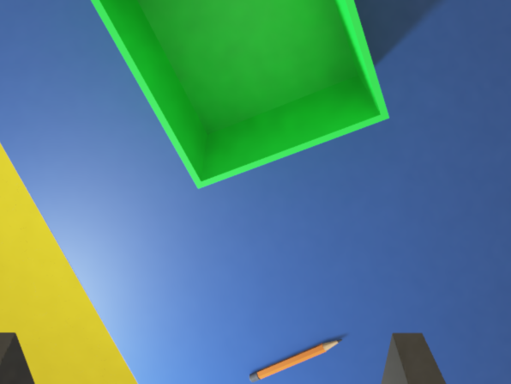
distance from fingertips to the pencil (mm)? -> 409
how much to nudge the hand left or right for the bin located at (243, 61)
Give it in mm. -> right by 8
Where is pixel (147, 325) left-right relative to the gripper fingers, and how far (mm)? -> left by 83
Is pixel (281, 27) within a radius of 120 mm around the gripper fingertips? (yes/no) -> no
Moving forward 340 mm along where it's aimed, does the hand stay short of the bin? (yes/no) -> no
